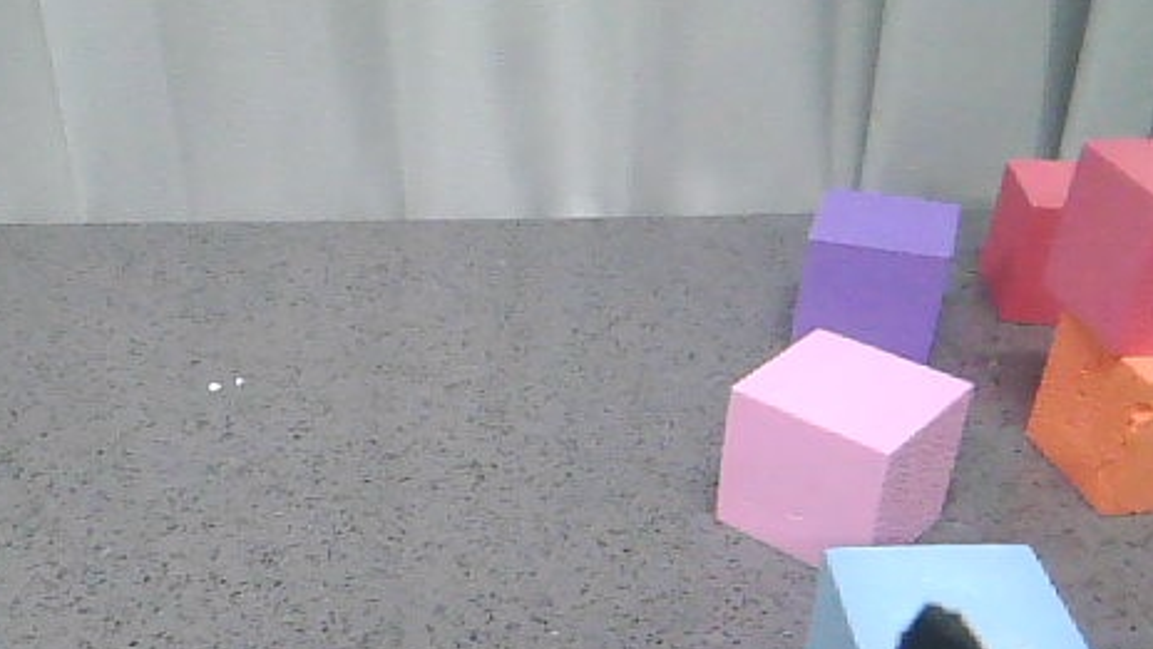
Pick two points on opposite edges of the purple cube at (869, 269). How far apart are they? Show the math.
Real size: about 6.0 cm
Edges: (805, 257), (947, 285)
Size in the image = sqrt((947 - 805)^2 + (285 - 257)^2) = 145 px
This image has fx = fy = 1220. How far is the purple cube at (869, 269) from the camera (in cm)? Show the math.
Distance from the camera = focal length * real size / size in the image = 1220 * 6.0 / 145 = 50.5 cm
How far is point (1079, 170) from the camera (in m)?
0.461
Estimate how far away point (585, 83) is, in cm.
66.8
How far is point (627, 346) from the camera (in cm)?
58.2
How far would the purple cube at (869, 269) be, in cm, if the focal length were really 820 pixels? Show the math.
Distance from the camera = focal length * real size / size in the image = 820 * 6.0 / 145 = 33.9 cm
